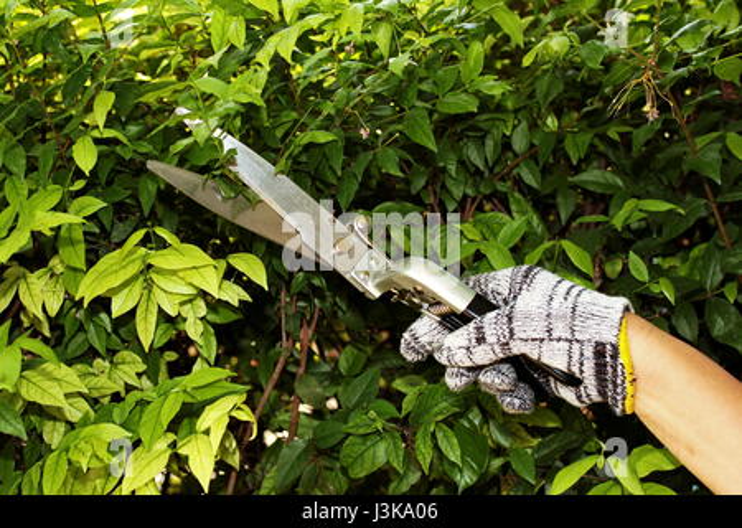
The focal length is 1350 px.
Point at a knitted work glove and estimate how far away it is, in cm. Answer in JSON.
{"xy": [538, 337], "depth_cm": 94.4}
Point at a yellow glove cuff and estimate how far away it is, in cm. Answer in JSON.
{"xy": [627, 367], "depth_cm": 93.1}
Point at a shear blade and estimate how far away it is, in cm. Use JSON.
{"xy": [233, 207], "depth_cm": 99.9}
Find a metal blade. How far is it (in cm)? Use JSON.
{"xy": [304, 215], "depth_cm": 96.9}
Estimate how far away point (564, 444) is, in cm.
110.8
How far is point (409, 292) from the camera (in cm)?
96.5
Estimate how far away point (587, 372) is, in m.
0.941
